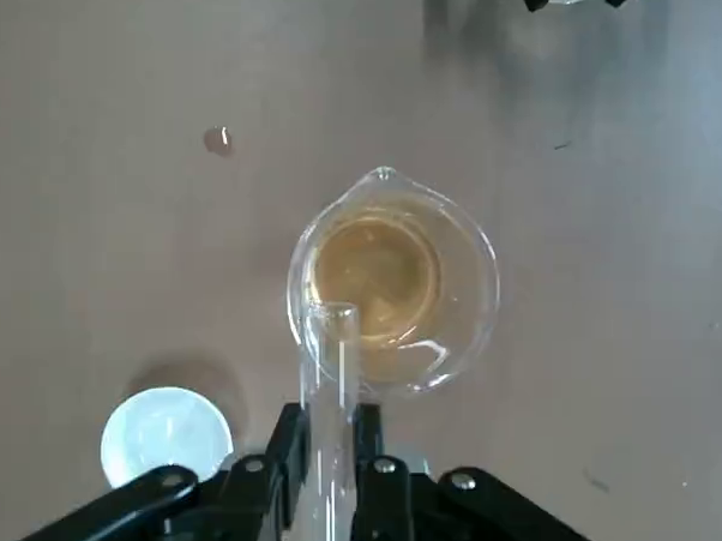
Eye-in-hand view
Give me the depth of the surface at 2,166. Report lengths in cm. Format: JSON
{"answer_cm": 24.7}
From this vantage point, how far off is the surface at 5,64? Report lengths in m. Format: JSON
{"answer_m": 0.245}
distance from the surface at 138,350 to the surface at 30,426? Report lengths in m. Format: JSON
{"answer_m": 0.074}
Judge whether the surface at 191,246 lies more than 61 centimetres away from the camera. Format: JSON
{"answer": false}
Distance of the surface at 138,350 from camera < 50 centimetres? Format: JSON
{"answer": true}
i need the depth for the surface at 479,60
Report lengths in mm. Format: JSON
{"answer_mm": 265}
